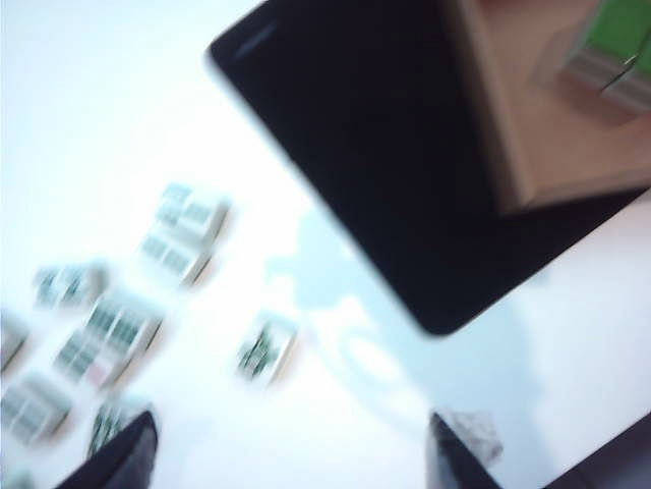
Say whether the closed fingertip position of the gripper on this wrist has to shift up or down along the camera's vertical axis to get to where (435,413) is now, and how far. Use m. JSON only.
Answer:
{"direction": "down", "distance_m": 0.081}

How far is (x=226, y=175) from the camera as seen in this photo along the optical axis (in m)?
0.359

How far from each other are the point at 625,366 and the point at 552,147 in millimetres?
159

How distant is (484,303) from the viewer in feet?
1.080

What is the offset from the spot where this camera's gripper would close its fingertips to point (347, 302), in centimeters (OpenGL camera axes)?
(1.9, -0.4, -24.6)

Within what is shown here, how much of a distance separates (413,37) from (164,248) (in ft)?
0.795

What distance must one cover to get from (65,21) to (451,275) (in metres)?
0.373

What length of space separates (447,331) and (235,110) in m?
0.232

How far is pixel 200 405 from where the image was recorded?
1.142ft

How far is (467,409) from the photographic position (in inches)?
12.86

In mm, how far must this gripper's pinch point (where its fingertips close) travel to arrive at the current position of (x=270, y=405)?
263

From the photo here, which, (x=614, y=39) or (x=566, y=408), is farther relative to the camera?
(x=566, y=408)

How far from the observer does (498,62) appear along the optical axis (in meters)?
0.336

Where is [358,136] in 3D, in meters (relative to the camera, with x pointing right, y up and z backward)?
(0.018, 0.082, -0.347)

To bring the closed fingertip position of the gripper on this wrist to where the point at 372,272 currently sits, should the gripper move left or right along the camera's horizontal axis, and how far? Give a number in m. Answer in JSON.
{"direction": "right", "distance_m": 0.038}

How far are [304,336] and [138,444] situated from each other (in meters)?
0.259

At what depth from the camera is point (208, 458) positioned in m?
0.345

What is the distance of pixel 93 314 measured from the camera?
0.339 m

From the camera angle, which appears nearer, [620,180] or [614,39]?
[614,39]

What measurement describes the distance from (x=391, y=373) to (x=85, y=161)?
0.291m

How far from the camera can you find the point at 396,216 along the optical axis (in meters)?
0.340

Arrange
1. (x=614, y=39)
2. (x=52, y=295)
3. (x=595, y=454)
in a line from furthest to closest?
1. (x=52, y=295)
2. (x=595, y=454)
3. (x=614, y=39)

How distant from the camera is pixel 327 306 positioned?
34.3 centimetres

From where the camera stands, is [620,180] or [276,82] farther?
[276,82]

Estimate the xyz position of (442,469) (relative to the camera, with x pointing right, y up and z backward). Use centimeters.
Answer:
(2.0, -4.1, -8.5)

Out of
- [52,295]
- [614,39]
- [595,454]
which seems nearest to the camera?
[614,39]

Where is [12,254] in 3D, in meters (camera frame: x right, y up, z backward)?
(-0.259, -0.007, -0.374)
